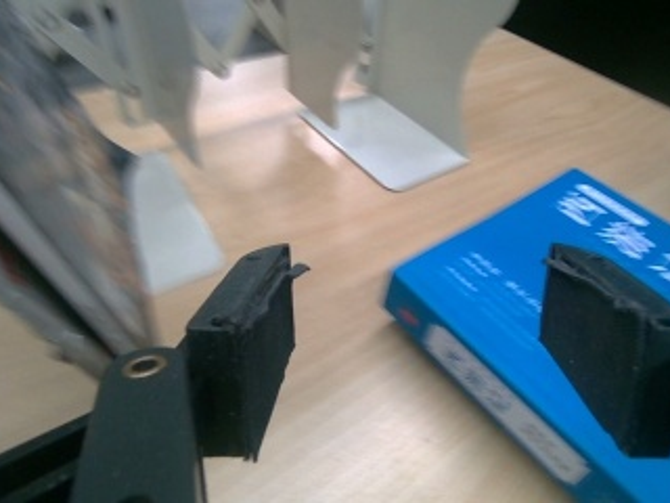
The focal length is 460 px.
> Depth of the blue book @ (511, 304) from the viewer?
That's 21.7 cm.
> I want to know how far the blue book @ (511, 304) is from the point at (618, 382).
Best guess: 15.4 cm.
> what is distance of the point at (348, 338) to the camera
Looks like 25.2 cm.
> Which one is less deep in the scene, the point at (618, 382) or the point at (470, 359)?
That would be the point at (618, 382).
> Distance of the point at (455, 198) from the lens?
Approximately 34.3 cm.
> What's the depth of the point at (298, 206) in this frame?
I'd say 32.7 cm.
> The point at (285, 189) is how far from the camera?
I'd say 33.9 cm.
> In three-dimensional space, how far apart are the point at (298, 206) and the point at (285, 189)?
That's roughly 2.0 cm.
